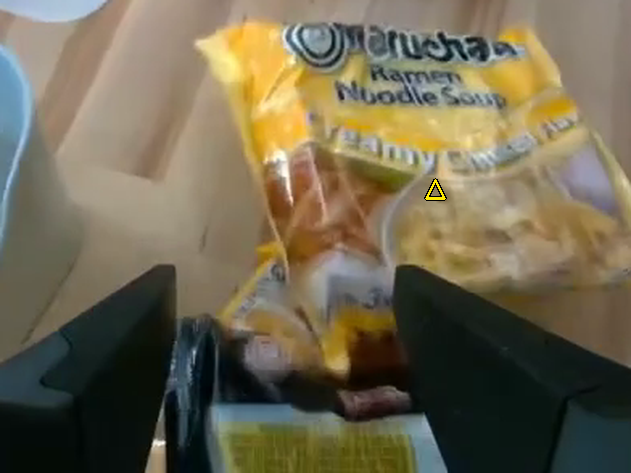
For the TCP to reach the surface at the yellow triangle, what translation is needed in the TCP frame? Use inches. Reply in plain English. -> 1.8 inches to the right, 0.3 inches up and 1.9 inches forward to reach the surface at the yellow triangle.
